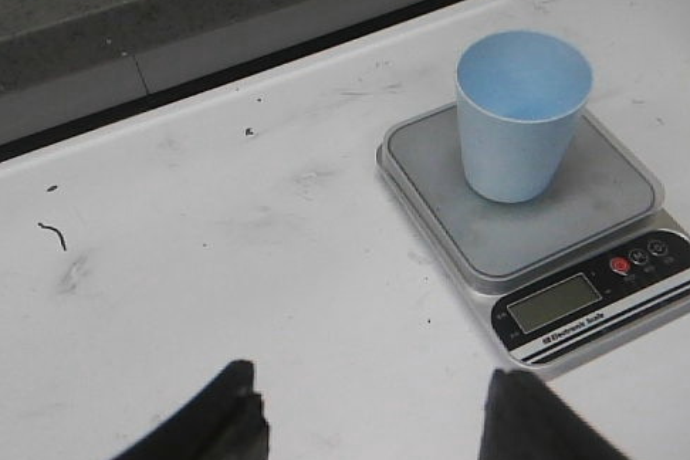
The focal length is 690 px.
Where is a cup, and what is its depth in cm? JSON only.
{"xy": [524, 83], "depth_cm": 42.4}
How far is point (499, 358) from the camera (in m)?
0.419
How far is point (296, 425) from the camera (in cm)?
39.8
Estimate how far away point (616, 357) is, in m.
0.416
